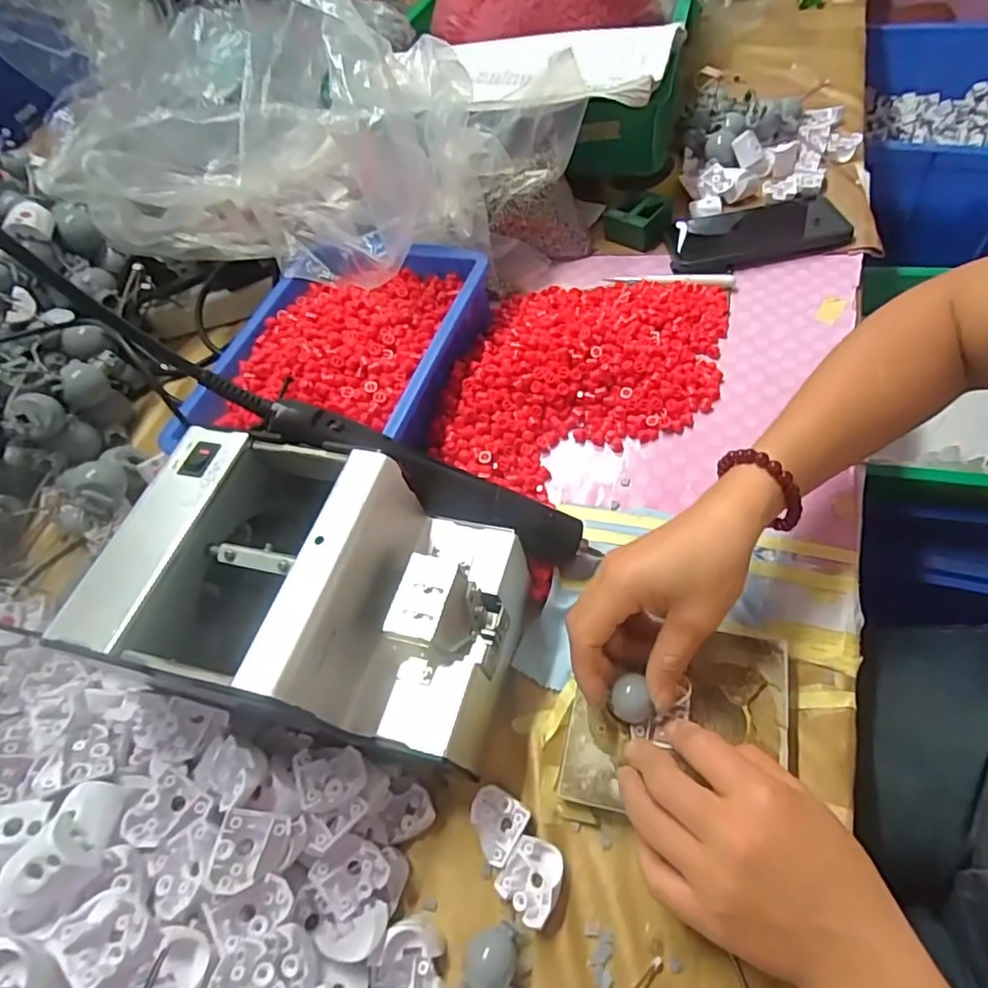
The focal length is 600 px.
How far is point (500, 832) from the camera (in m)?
0.320
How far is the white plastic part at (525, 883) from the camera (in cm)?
30.8
